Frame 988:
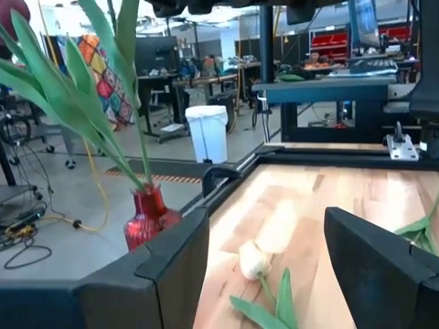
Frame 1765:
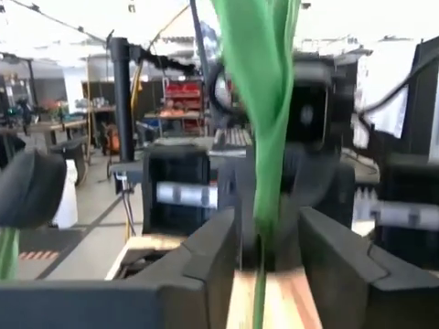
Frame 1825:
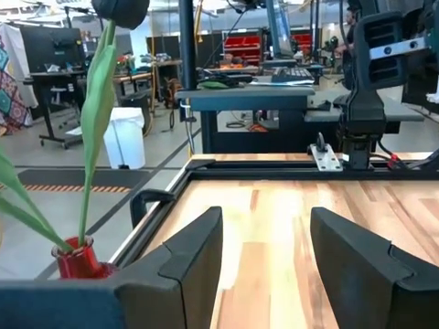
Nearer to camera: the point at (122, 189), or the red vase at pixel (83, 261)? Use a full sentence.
Between the point at (122, 189) and the red vase at pixel (83, 261), the one that comes first in depth is the red vase at pixel (83, 261).

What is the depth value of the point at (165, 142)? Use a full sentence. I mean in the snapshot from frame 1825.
From the lens, the point at (165, 142) is about 3.89 metres away.

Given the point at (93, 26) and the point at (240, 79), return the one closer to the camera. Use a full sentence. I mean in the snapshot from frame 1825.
Depth-wise, of the point at (93, 26) and the point at (240, 79), the nearer is the point at (240, 79).

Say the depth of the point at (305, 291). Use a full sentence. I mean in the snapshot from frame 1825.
The distance between the lens and the point at (305, 291) is 0.34 metres.

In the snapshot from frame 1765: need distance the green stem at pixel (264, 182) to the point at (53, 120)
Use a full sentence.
The real-world distance between the green stem at pixel (264, 182) and the point at (53, 120) is approximately 4.93 metres.

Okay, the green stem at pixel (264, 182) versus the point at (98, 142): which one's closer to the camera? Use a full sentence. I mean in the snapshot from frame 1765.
For the green stem at pixel (264, 182) versus the point at (98, 142), closer to the camera is the green stem at pixel (264, 182).

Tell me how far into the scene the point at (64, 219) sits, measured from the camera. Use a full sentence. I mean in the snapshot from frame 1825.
Measured from the camera, the point at (64, 219) is 2.18 metres away.

